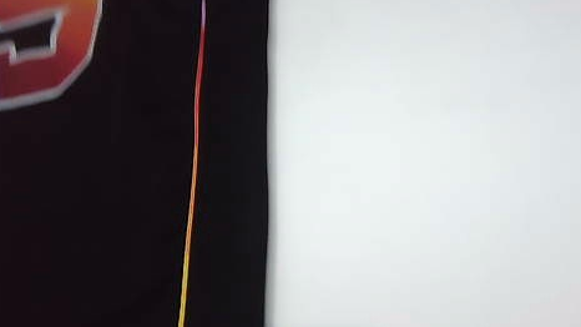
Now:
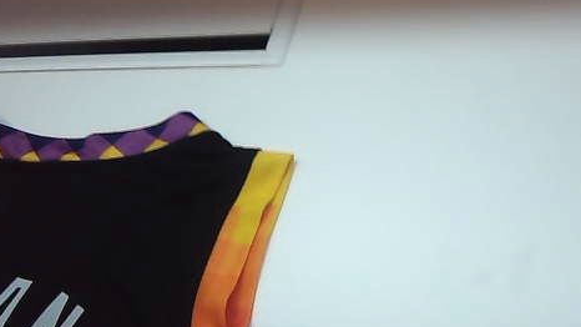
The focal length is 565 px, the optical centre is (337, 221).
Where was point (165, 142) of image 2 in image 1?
out of view
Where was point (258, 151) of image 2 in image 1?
out of view
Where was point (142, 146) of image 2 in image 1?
out of view
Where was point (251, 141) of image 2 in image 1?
out of view
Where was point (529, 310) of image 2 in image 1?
out of view
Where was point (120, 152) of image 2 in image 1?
out of view
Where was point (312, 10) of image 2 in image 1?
out of view
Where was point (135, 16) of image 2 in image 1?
out of view
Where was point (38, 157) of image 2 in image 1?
out of view
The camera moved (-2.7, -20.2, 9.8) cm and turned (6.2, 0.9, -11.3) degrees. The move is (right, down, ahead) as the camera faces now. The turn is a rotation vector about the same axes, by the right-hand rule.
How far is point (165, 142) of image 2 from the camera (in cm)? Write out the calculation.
Same point in image 1: out of view, so can't triangulate
Estimated depth ~ 34.8 cm
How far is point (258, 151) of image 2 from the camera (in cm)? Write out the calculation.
Same point in image 1: out of view, so can't triangulate
Estimated depth ~ 32.9 cm
